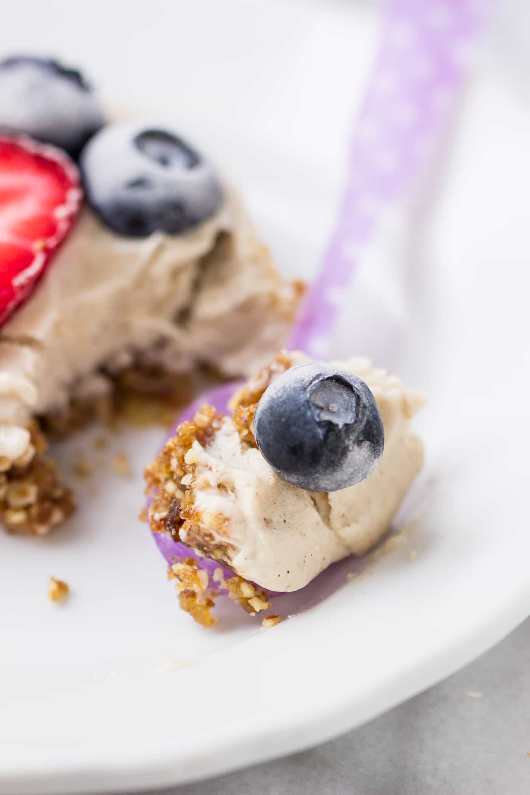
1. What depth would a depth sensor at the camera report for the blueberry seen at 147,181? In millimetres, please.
roughly 134 mm
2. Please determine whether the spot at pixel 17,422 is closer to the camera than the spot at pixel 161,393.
yes
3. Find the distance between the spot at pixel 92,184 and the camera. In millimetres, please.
roughly 136 mm
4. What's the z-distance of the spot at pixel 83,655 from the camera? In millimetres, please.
roughly 117 mm
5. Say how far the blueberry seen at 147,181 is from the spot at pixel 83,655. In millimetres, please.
roughly 51 mm
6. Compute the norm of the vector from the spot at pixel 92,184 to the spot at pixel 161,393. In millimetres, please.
roughly 28 mm
